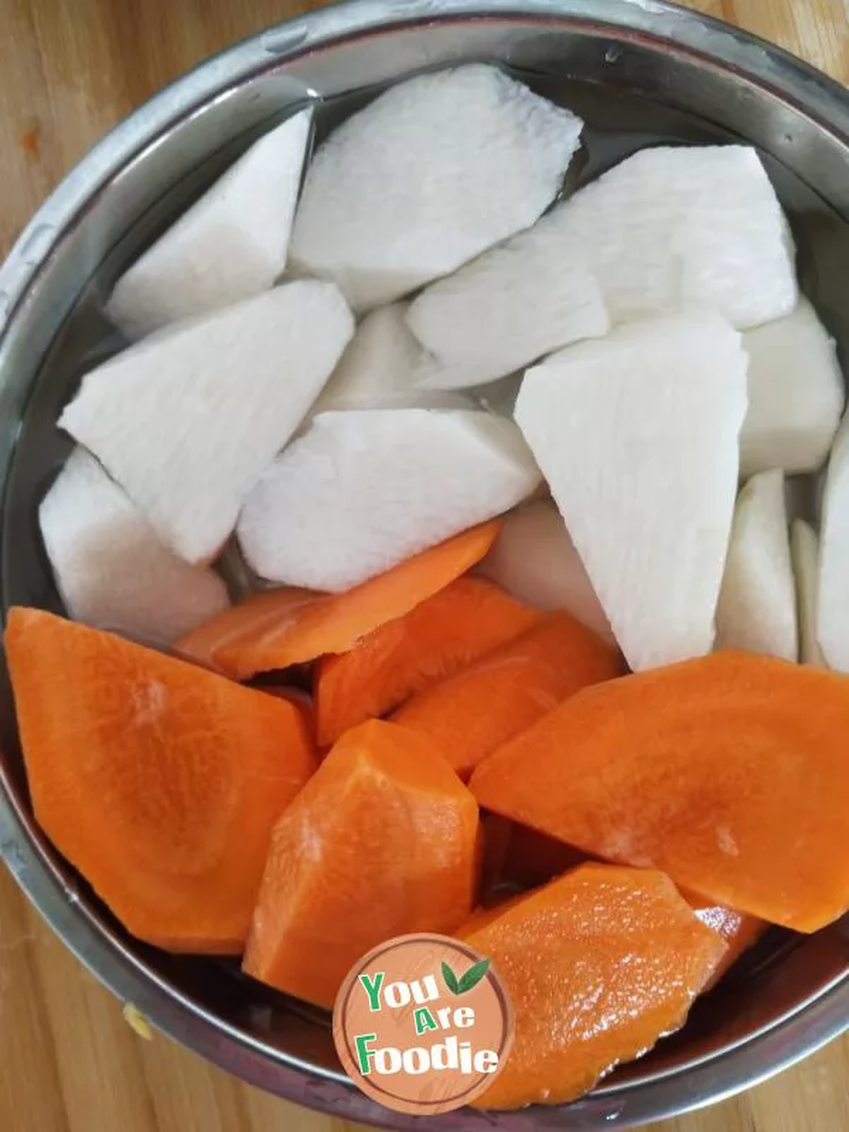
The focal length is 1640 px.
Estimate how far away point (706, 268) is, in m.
0.268
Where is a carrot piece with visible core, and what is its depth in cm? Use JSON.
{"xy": [330, 613], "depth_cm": 27.0}
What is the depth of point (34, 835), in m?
0.255
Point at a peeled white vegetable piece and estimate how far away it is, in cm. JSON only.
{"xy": [645, 470], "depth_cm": 26.1}
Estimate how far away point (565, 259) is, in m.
0.272
